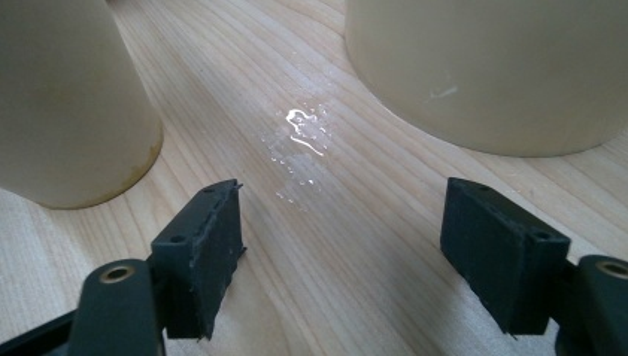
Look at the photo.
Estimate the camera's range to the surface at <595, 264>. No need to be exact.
~2 inches

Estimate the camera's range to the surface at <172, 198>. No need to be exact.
~4 inches

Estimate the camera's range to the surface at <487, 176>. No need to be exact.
~5 inches

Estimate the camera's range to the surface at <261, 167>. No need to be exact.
~5 inches

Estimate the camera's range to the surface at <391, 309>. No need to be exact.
~4 inches

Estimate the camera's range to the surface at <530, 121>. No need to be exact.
~4 inches

